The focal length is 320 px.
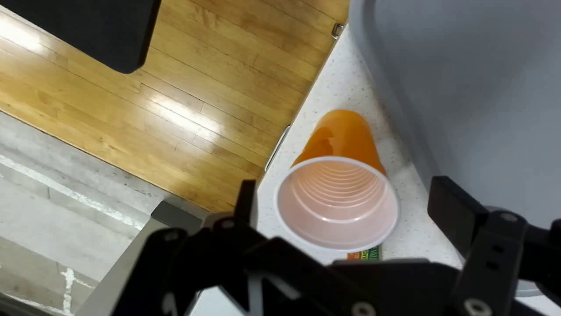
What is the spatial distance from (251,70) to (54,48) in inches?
33.66

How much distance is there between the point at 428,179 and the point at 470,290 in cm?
26.7

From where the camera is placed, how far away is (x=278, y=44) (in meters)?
1.158

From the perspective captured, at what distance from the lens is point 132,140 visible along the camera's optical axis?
1.526 m

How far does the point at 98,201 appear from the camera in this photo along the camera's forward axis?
1801mm

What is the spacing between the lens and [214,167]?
151.7cm

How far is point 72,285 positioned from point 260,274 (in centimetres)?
289.3

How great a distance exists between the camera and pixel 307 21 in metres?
1.099

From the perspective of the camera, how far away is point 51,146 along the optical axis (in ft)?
5.394

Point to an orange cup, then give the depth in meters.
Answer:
(344, 133), 0.264 meters

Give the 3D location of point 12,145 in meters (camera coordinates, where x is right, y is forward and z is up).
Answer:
(-1.435, 1.692, 0.044)

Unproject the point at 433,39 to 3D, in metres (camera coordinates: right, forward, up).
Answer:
(0.126, 0.269, 0.096)

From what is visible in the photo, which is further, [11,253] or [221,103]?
[11,253]

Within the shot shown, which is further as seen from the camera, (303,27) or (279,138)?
(279,138)

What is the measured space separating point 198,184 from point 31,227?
132.2 cm

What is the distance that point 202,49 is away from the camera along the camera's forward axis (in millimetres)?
1223

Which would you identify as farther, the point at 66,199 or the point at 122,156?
the point at 66,199

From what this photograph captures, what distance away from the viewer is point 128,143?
1.540 meters
